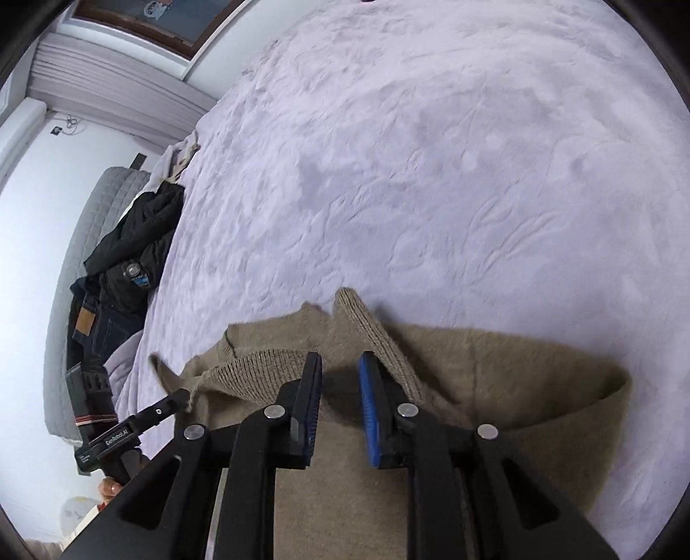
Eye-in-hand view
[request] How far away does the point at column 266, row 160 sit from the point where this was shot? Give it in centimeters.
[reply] 30.4 cm
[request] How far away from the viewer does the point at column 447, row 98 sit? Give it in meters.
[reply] 0.135 m
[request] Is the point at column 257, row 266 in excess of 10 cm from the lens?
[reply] yes
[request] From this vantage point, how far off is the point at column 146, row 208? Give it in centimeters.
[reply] 59.8 cm
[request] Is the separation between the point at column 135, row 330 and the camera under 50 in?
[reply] yes
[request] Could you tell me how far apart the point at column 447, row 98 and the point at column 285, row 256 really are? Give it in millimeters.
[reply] 182 mm
